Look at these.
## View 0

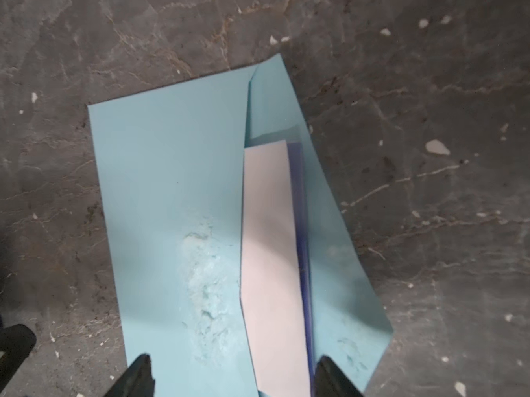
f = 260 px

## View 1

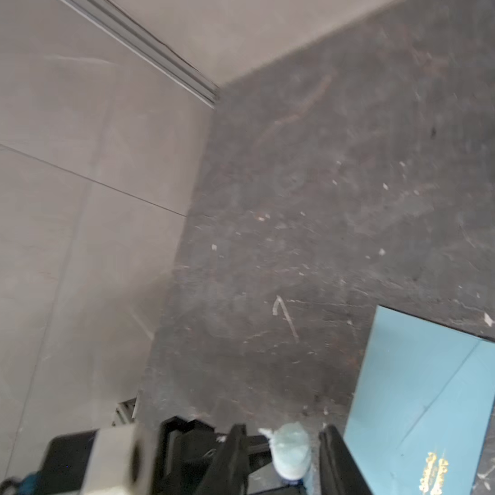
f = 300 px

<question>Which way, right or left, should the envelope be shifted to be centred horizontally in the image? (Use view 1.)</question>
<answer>left</answer>
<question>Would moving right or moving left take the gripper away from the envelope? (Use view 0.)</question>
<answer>right</answer>
